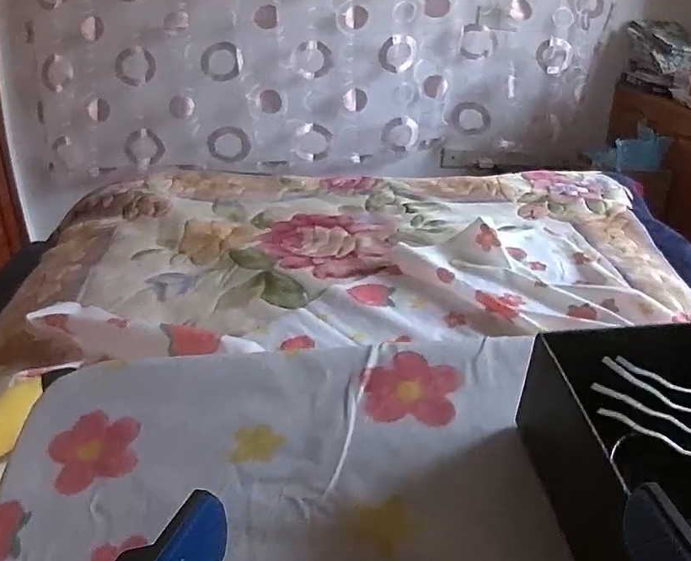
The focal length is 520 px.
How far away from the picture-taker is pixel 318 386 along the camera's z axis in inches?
10.41

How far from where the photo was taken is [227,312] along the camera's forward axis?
0.79 metres

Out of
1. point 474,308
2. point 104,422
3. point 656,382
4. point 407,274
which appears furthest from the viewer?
point 407,274

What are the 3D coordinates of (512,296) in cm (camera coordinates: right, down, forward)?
(27.2, 2.3, 81.8)

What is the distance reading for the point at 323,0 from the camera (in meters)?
1.64

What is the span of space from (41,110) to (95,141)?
0.27m

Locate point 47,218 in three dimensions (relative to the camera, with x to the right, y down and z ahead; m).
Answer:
(-1.230, -0.287, 1.873)

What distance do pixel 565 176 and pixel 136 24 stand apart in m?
1.50

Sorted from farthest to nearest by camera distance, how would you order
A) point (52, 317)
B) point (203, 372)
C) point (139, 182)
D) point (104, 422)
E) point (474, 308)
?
point (139, 182) > point (474, 308) > point (52, 317) > point (203, 372) > point (104, 422)

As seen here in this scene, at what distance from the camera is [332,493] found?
206 millimetres

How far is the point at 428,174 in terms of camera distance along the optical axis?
2016 millimetres

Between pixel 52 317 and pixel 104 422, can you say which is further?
pixel 52 317

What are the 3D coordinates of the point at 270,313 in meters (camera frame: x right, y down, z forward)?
(-0.114, 0.049, 0.780)

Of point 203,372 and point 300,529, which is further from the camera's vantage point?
point 203,372

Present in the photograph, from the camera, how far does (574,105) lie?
6.146 feet

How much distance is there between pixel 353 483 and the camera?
0.690 feet

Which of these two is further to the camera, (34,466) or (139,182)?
(139,182)

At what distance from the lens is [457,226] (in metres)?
1.01

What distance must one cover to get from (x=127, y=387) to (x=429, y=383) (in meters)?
0.17

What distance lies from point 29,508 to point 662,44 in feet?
7.38

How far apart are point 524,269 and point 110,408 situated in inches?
30.49

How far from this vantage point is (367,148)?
194.2 cm

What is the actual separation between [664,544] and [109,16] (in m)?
2.01
